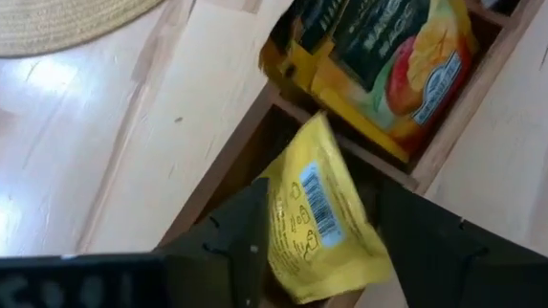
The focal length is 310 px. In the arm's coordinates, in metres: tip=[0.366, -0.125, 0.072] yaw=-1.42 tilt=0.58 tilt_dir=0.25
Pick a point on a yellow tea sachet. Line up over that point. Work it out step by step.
Yellow tea sachet: at (316, 213)
Where the gripper would land: (328, 192)
Offset right in the image ~ -0.004 m
Offset up in the image ~ -0.007 m
Image right, in the arm's axes = (cos(yaw), sin(yaw)) = (cos(-1.42), sin(-1.42)) = (0.150, -0.989)
Image up, in the arm's axes = (-sin(yaw), cos(yaw)) = (0.989, 0.150)
Move = offset right * image right + offset up * image up = -0.004 * (0.150, -0.989) + (-0.007) * (0.989, 0.150) = (-0.008, 0.003) m
Target = tip + move = (0.366, -0.125) + (-0.008, 0.003) = (0.358, -0.122) m
Length of the move = sqrt((-0.008)**2 + 0.003**2) = 0.009 m
Lined up before the move (within 0.02 m)? 0.009 < 0.02, so yes
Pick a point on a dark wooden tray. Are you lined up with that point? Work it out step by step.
Dark wooden tray: at (451, 127)
Where the gripper would land: (328, 192)
Offset right in the image ~ 0.048 m
Offset up in the image ~ 0.025 m
Image right, in the arm's axes = (cos(yaw), sin(yaw)) = (cos(-1.42), sin(-1.42)) = (0.150, -0.989)
Image up, in the arm's axes = (-sin(yaw), cos(yaw)) = (0.989, 0.150)
Move = offset right * image right + offset up * image up = 0.048 * (0.150, -0.989) + 0.025 * (0.989, 0.150) = (0.032, -0.044) m
Target = tip + move = (0.366, -0.125) + (0.032, -0.044) = (0.398, -0.169) m
Length of the move = sqrt(0.032**2 + (-0.044)**2) = 0.054 m
Lined up (within 0.02 m)? 0.054 >= 0.02, so no
